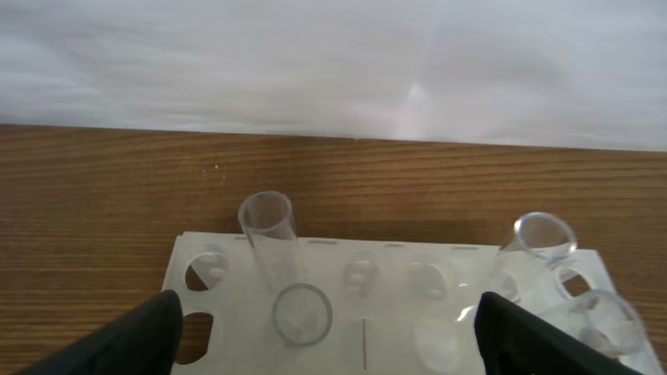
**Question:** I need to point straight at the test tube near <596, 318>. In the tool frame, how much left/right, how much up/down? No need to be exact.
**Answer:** 0.10 meters to the right, then 0.03 meters down

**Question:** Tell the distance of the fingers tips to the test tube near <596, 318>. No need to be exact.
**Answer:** 0.11 meters

